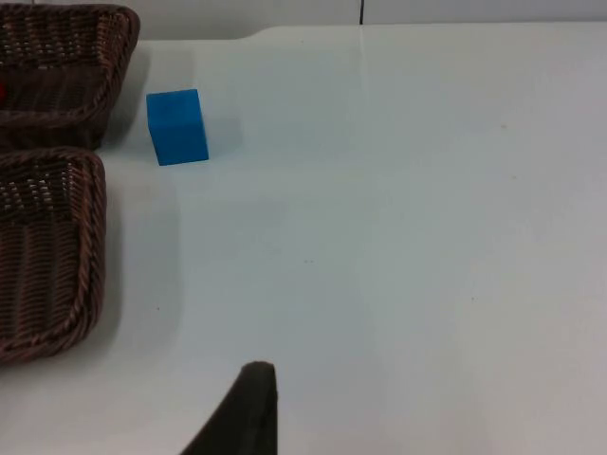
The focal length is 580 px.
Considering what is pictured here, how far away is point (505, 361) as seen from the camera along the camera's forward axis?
0.424 metres

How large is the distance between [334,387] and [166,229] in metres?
0.208

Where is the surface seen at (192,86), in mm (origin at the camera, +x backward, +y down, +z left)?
(-645, -175, 122)

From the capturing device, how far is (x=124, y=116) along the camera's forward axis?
0.614 metres

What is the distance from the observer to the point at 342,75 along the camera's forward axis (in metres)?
0.655

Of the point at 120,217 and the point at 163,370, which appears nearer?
the point at 163,370

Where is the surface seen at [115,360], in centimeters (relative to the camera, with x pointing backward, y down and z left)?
(-42.9, 8.6, 13.8)

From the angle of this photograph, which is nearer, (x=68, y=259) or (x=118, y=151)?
(x=68, y=259)

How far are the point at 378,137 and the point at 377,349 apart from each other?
243mm

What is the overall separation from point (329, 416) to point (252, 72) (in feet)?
1.368

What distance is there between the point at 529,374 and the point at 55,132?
0.442 metres

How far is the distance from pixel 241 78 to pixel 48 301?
0.335m

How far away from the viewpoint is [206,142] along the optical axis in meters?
0.553

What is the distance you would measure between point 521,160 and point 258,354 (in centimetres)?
32.2

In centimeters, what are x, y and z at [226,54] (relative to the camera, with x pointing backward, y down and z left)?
(-68.4, -22.4, 9.0)

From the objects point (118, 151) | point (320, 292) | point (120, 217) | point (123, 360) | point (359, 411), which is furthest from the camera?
point (118, 151)

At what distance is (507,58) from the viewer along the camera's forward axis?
2.205 feet

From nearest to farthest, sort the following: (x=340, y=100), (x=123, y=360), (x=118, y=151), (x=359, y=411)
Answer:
(x=359, y=411), (x=123, y=360), (x=118, y=151), (x=340, y=100)

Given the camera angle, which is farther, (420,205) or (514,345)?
(420,205)

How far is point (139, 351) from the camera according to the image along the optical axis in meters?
0.434

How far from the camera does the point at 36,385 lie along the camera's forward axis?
0.418m

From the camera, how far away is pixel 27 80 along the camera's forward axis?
62.8cm

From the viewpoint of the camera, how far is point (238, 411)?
0.295 ft
